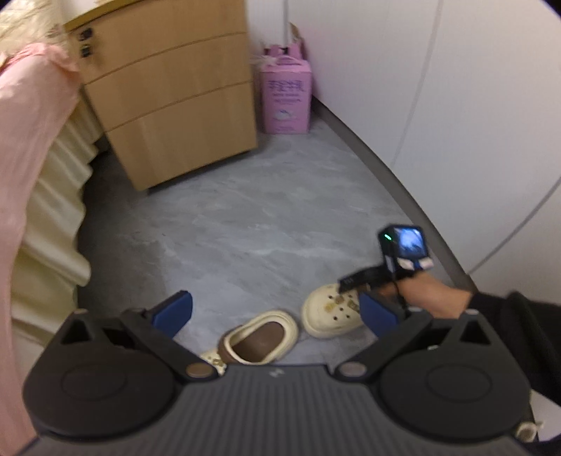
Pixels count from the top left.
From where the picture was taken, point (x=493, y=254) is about 36.6cm away.
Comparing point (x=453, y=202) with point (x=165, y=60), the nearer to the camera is point (x=453, y=202).
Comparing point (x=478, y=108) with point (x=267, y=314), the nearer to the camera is point (x=478, y=108).
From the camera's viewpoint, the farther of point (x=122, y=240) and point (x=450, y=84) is point (x=122, y=240).
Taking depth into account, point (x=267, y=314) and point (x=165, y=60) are 67.2cm apart.
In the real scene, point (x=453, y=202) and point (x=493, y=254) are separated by 13.6cm, point to point.
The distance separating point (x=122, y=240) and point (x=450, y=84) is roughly 86.7cm.
